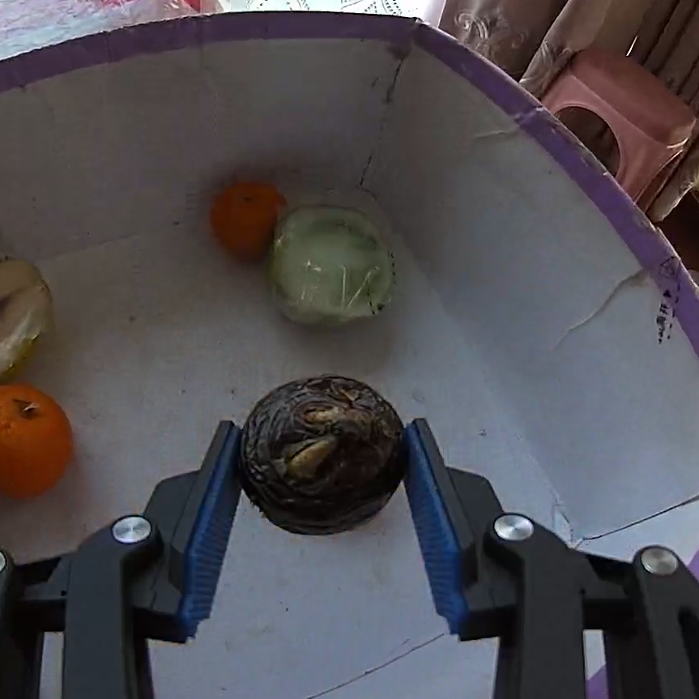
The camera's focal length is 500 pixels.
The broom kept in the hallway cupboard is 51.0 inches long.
Looking at the pale green fruit @ 332,266, how wide is it? Answer: 5.8 centimeters
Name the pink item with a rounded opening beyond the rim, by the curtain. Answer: A plastic stool
Which is more close to camera, the pale green fruit @ 332,266 or the box @ 587,153? Answer: the box
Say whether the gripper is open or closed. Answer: The gripper is partly open, with its jaws closed around a dark round object.
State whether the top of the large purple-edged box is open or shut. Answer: Open
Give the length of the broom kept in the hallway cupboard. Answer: 51.0 inches
